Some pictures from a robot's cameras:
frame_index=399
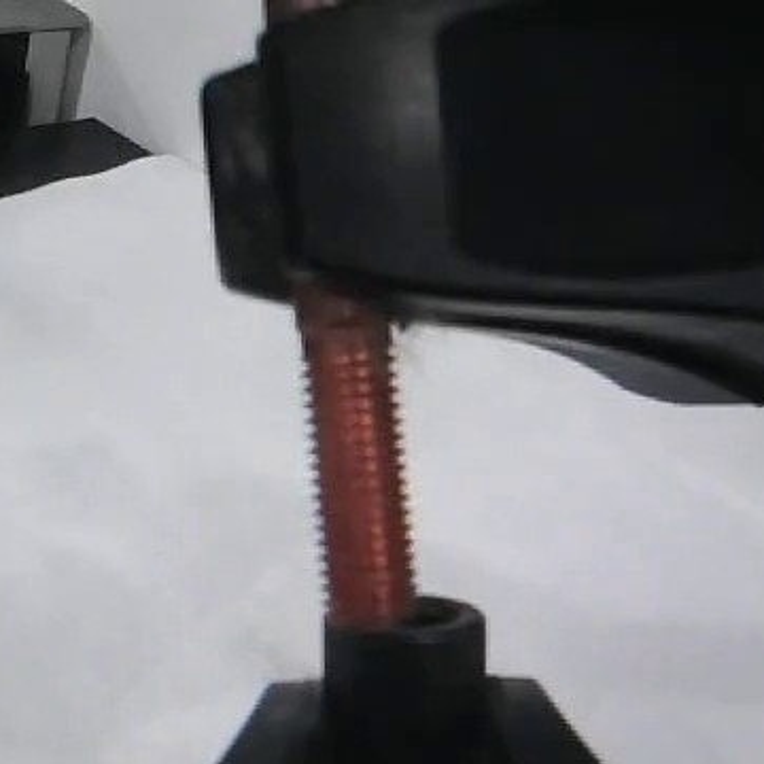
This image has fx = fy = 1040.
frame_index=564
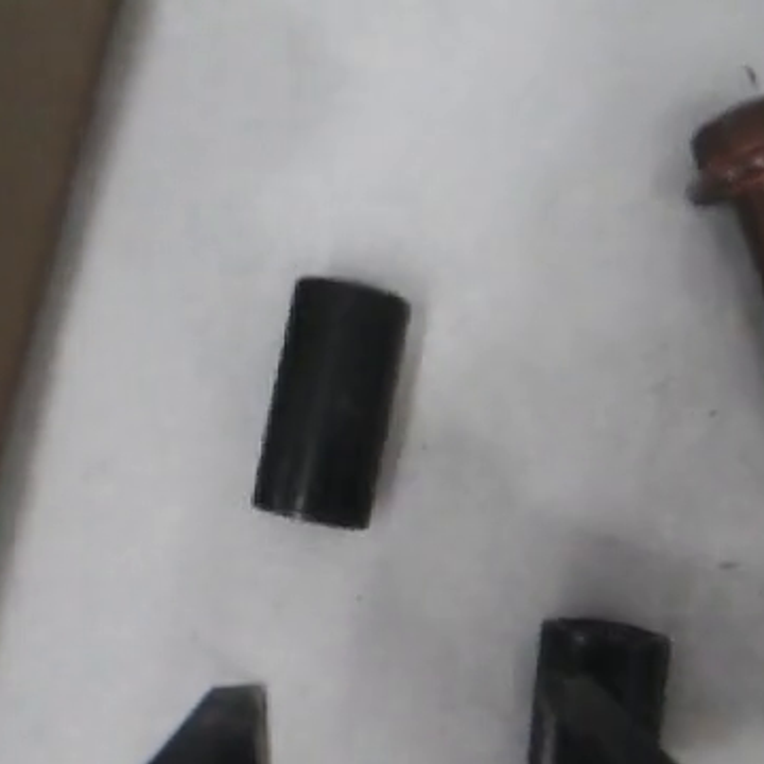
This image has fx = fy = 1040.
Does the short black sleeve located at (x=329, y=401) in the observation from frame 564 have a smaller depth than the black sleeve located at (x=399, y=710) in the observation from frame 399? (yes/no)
No
